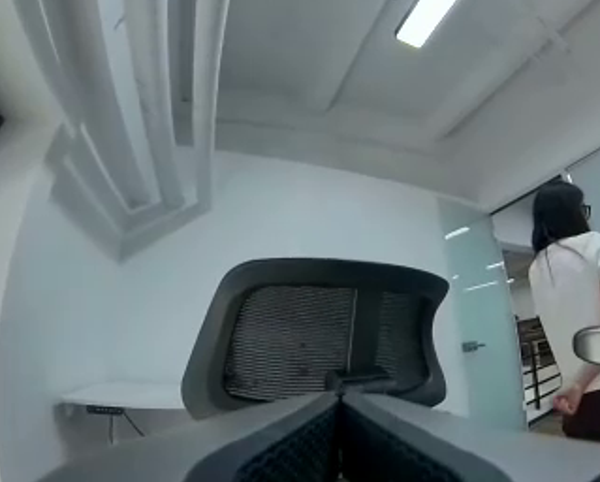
Q1. Say which is more distant from the camera: the spot at (251, 130) or the spot at (266, 307). Answer in a sentence.
A1. The spot at (251, 130) is the farther one.

Q2. Now determine: the spot at (222, 354) or the spot at (416, 247), which is farther from the camera? Answer in a sentence.
A2. The spot at (416, 247) sits farther back.

Q3. The spot at (520, 36) vs the spot at (100, 49): is the first one farther from the camera? (yes/no)
A3. yes

Q4. Let me know the depth of the spot at (251, 59). In feet, please. No need to be exact. Answer in a sentence.
A4. It's 7 feet away.

